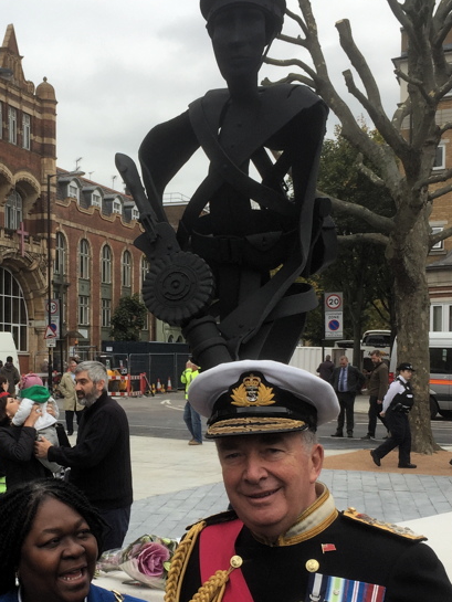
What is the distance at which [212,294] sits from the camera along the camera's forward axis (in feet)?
13.5

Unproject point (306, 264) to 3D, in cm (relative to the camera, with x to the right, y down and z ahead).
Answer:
(43, -20, 424)

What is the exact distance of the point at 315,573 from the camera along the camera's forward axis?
6.62 ft

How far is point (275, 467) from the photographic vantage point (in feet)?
6.64

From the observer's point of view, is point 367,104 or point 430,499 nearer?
point 430,499

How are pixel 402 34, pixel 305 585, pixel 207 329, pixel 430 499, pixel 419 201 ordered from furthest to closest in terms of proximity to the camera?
pixel 402 34, pixel 419 201, pixel 430 499, pixel 207 329, pixel 305 585

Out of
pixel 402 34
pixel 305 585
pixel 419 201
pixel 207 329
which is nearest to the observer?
pixel 305 585

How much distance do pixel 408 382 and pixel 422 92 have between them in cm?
479

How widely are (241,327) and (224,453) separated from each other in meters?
2.09

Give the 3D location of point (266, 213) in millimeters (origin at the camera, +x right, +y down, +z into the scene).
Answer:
(226, -483, 4376)

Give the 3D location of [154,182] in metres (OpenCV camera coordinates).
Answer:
(-0.42, -0.68, 4.56)

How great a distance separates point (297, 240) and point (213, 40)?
3.80 ft

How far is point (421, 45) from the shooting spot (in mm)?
13408

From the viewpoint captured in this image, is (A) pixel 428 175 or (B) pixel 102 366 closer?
(B) pixel 102 366

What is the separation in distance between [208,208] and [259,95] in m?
0.82

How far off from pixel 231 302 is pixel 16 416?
2465 mm

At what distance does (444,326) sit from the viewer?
102 ft

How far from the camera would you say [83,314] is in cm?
5411

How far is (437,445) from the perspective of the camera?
14983 millimetres

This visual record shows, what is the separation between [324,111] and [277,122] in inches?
10.0

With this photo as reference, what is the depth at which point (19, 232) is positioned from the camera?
45160 mm

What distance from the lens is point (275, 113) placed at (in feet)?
14.1
